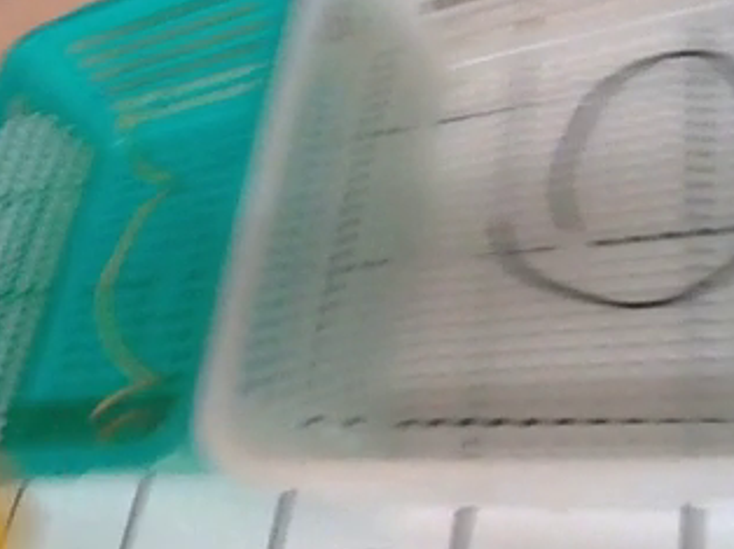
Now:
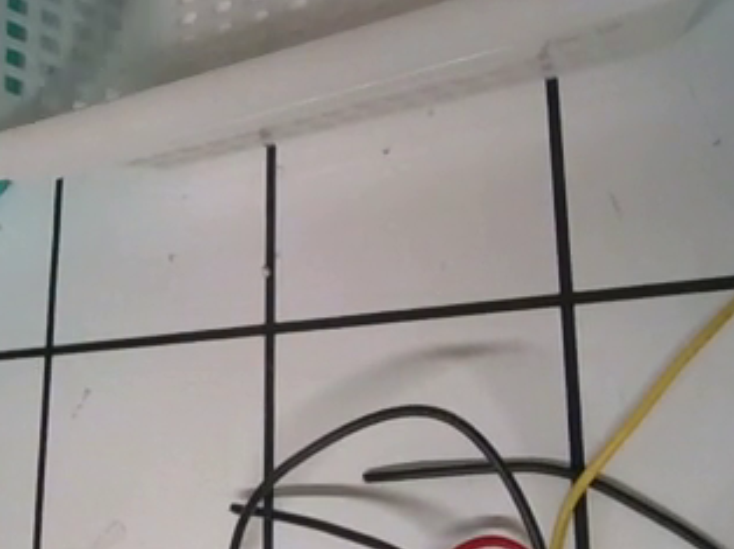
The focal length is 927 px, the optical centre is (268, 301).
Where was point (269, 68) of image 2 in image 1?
[502, 471]
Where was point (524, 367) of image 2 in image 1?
out of view
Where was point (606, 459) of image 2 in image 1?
out of view
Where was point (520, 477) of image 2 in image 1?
out of view
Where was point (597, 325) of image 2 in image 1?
out of view
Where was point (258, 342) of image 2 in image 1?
out of view
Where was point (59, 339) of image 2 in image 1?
out of view
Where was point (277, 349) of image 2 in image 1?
out of view
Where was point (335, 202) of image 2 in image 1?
[510, 540]
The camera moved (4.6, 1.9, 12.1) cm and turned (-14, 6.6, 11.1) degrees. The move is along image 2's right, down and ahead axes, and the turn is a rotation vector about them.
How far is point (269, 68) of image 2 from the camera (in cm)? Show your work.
Same point in image 1: (502, 471)
Lens distortion: small
Corrected for the turn = (502, 471) rotated by (14, -6.6, -11.1) degrees = (395, 206)
Parallax in y = 206 - 68 = 138 px
Pixels from centre = 206 - 301 = -95 px
Depth = (focal length × move down - pixels from centre × move ahead) / parallax = (927 × 1.9 - (-95) × 12.1) / 138 = (1761.3 - (-1149.5)) / 138 = 2910.8 / 138 = 21.1 cm
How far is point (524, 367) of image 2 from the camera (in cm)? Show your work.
Same point in image 1: out of view, so can't triangulate
Depth by eye ≈ 27.3 cm
